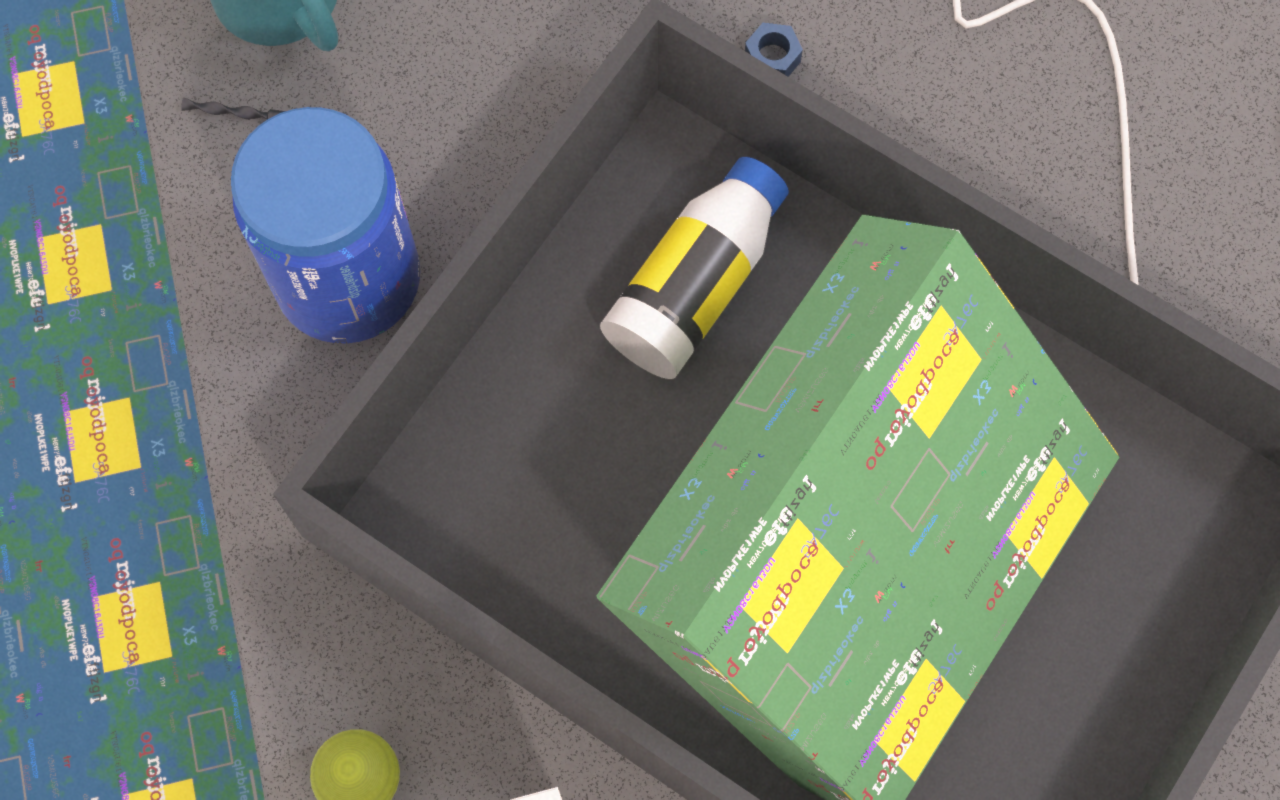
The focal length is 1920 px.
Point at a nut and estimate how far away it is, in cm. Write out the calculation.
Pixel: (779, 39)
Edge pixels: (755, 31), (801, 58)
Size in the image = √((801 − 755)² + (58 − 31)²) = 53 px
Actual size ≈ 2.8 cm
Distance from the camera = focal length × actual size / size in the image = 1920 × 2.8 / 53 = 101.4 cm
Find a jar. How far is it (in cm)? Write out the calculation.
Pixel: (326, 224)
Edge pixels: (256, 260), (398, 189)
Size in the image = √((398 − 256)² + (260 − 189)²) = 159 px
Actual size ≈ 7.1 cm
Distance from the camera = focal length × actual size / size in the image = 1920 × 7.1 / 159 = 85.7 cm
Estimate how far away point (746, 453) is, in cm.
78.2
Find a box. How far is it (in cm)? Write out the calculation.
Pixel: (867, 515)
Edge pixels: (732, 723), (1018, 314)
Size in the image = √((1018 − 732)² + (723 − 314)²) = 499 px
Actual size ≈ 21.3 cm
Distance from the camera = focal length × actual size / size in the image = 1920 × 21.3 / 499 = 82.0 cm
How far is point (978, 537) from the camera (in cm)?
83.6
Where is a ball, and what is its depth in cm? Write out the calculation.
Pixel: (355, 768)
Edge pixels: (312, 764), (398, 764)
Size in the image = 398 − 312 = 86 px
Actual size ≈ 3.8 cm
Distance from the camera = focal length × actual size / size in the image = 1920 × 3.8 / 86 = 84.8 cm
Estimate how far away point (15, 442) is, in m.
1.90
